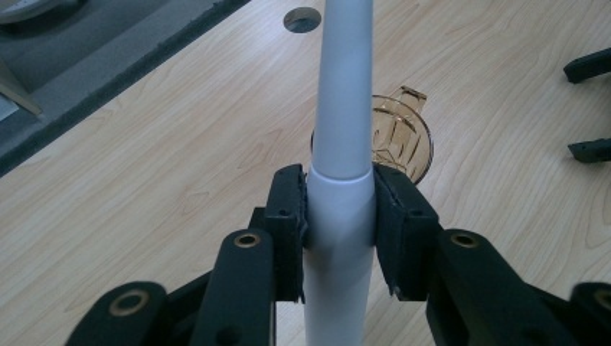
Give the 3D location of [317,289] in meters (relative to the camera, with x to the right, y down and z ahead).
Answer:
(0.004, 0.042, 0.113)

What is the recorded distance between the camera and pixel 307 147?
318mm

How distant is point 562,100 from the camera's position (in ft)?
1.028

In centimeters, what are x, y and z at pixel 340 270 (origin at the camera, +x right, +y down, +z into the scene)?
(1.1, 3.1, 10.1)

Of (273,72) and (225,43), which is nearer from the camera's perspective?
(273,72)

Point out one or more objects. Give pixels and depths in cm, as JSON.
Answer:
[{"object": "slim white plastic electric toothbrush", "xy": [343, 144], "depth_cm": 8.5}]

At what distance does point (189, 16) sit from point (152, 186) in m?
1.253

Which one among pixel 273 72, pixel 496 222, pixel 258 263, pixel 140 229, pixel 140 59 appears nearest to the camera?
pixel 258 263

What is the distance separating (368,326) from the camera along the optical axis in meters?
0.244

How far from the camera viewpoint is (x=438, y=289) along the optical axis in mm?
73

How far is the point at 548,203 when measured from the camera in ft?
0.884

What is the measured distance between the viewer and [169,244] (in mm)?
289

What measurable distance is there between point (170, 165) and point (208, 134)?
0.050 m

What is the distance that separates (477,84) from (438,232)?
1.036 feet

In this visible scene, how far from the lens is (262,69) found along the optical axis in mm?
370

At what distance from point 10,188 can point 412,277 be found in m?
0.426

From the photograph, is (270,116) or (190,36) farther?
(190,36)

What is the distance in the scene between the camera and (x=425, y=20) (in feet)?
1.243
